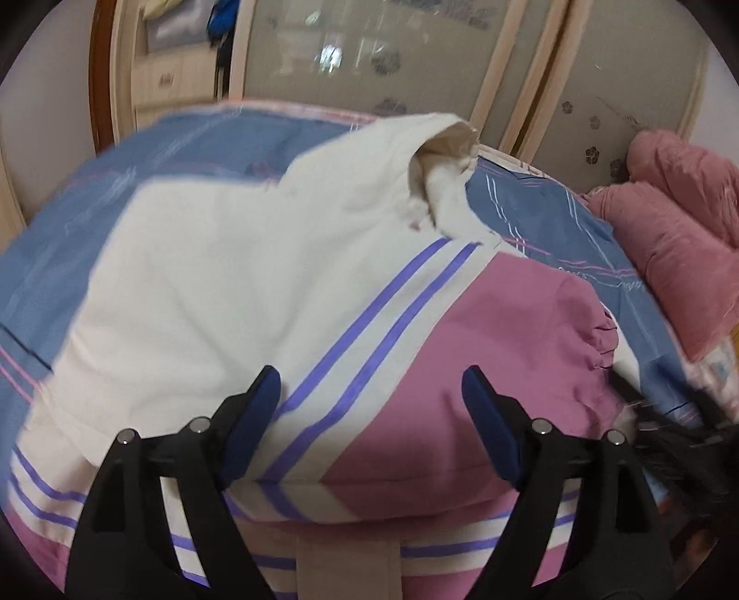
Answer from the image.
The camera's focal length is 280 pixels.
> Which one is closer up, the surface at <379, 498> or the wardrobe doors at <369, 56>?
That's the surface at <379, 498>.
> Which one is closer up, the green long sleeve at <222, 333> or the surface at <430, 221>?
This photo doesn't show any green long sleeve.
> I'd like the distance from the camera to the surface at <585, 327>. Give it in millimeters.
179mm.
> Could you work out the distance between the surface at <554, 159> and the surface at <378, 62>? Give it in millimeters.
I get 700mm.
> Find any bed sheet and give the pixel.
<540, 212>
